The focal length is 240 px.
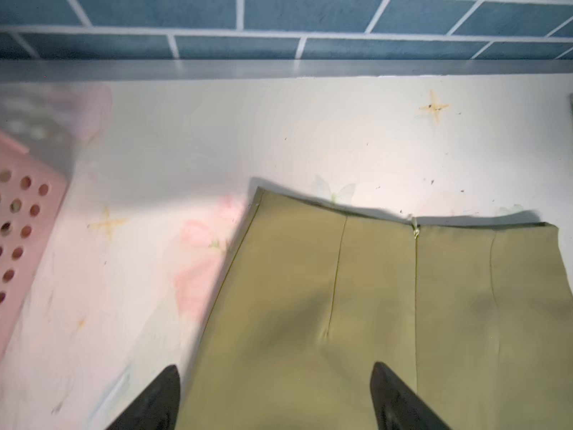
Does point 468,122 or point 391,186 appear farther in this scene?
point 468,122

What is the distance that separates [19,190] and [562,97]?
53.9 cm

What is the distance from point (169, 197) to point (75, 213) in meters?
0.07

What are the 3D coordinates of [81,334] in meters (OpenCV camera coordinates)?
(-0.156, 0.084, 0.169)

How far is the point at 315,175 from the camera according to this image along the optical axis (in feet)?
0.75

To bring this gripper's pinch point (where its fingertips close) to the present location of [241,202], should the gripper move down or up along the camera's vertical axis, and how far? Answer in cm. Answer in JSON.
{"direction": "up", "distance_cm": 6.6}

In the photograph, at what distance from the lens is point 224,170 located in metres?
0.21

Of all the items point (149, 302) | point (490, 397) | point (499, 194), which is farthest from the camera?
point (499, 194)

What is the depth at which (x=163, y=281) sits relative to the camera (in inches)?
7.38

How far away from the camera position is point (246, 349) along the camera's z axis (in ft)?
0.63

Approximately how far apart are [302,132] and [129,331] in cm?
21.6

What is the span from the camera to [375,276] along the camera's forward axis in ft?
0.74

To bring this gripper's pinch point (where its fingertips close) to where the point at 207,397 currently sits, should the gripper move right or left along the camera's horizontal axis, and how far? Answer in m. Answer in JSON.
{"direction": "left", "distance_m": 0.058}

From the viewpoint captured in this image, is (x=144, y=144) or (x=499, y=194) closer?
(x=144, y=144)

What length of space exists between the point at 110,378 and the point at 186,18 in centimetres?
26.9

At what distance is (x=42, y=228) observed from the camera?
16.9cm

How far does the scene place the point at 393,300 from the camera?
0.23 m

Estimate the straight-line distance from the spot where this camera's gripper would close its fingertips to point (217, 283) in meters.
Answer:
0.12

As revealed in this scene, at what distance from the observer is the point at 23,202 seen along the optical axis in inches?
6.12

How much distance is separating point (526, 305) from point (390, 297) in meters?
0.15

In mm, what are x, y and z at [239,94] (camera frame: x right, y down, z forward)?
(-44, -103, 228)

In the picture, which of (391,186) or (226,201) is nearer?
(226,201)

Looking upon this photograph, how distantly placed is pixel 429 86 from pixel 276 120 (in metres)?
0.17

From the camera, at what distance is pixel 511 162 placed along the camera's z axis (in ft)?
0.93

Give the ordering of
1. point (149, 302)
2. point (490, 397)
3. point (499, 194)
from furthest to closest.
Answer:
point (499, 194)
point (490, 397)
point (149, 302)

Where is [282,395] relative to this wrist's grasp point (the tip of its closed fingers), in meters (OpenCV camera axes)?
(0.002, 0.084, 0.102)

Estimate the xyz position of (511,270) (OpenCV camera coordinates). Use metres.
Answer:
(0.233, 0.055, 0.259)
